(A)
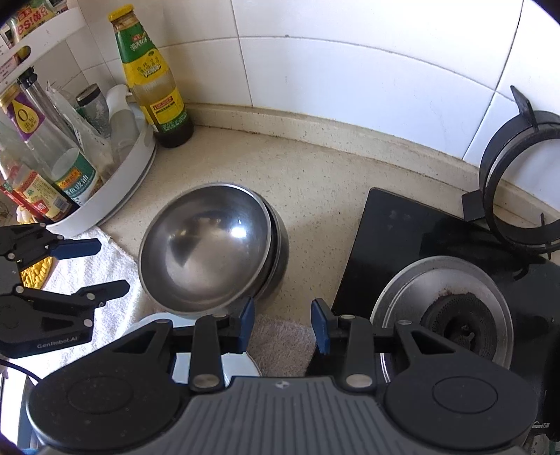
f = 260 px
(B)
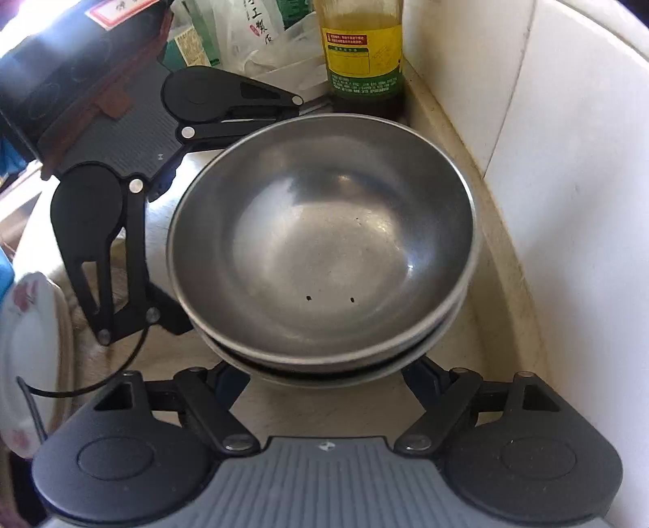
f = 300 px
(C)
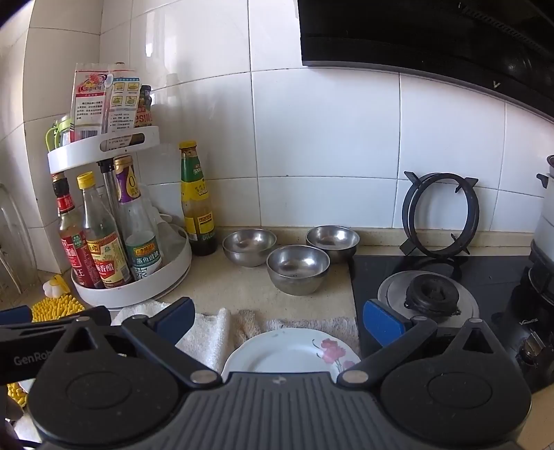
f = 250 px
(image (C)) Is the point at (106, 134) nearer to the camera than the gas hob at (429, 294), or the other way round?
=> the point at (106, 134)
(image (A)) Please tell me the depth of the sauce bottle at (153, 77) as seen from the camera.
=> around 278 mm
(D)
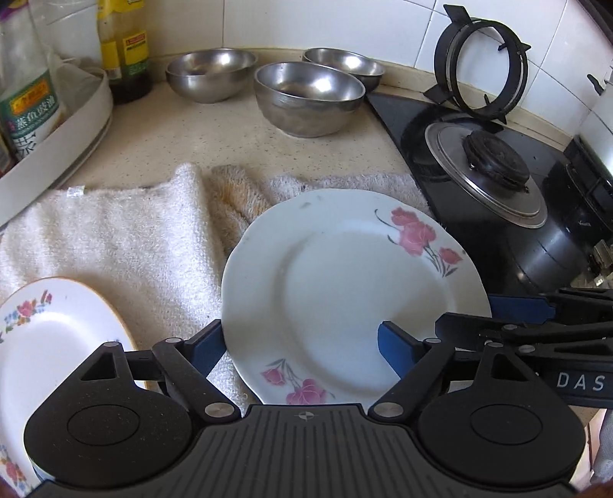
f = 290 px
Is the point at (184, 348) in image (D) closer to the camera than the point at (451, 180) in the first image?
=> yes
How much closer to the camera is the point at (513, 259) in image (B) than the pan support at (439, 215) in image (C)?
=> 408 mm
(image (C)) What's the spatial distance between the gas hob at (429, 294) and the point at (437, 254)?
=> around 173 mm
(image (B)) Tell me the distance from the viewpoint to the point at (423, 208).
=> around 128 mm
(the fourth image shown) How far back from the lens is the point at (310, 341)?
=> around 150 mm
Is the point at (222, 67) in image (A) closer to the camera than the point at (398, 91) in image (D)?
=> yes
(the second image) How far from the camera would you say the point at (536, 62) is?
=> around 81 mm
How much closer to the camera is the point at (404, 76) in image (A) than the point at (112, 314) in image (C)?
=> 167 mm
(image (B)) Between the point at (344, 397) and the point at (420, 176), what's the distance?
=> around 122 mm
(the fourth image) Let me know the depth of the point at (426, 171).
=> around 266 mm
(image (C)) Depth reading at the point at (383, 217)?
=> around 578 mm
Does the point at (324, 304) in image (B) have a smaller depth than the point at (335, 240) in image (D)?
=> yes
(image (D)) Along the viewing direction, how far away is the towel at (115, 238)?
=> around 178 mm
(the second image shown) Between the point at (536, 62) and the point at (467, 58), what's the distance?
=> around 72 mm
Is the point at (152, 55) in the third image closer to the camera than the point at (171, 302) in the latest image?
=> no
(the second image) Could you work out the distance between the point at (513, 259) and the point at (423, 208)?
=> around 63 mm
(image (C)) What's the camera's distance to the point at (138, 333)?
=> around 72 mm
